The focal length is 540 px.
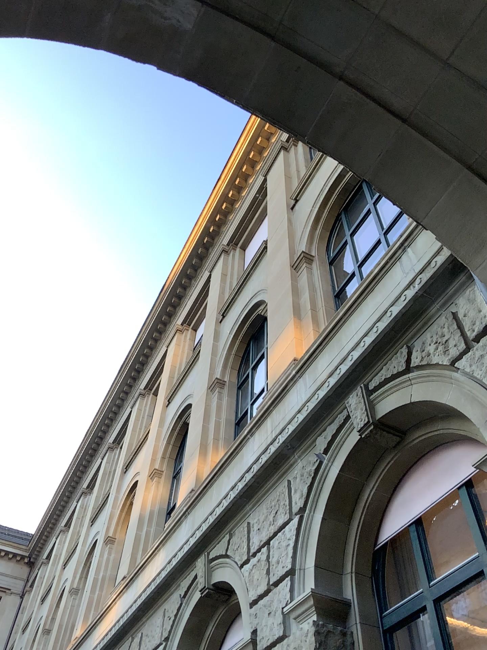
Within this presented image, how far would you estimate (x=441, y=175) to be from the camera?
9.10ft

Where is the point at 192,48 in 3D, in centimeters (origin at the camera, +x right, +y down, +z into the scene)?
(-24, -129, 259)

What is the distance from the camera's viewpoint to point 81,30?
2.25 meters

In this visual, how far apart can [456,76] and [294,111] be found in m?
0.82

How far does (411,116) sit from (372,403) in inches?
107

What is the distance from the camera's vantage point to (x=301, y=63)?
9.18ft

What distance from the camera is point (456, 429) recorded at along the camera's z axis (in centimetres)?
424

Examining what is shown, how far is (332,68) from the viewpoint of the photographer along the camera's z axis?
282 centimetres

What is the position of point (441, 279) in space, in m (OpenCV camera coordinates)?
(1.63, -0.32, 4.42)

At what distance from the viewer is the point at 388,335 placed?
494 centimetres

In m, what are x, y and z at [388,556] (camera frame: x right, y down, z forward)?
(1.29, 2.10, 4.79)

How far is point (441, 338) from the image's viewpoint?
168 inches

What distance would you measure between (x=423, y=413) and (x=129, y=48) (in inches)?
136

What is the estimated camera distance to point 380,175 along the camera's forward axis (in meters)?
2.94

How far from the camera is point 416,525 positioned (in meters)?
4.52

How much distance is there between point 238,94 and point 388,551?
4.02 meters

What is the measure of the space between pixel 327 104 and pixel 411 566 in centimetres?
361
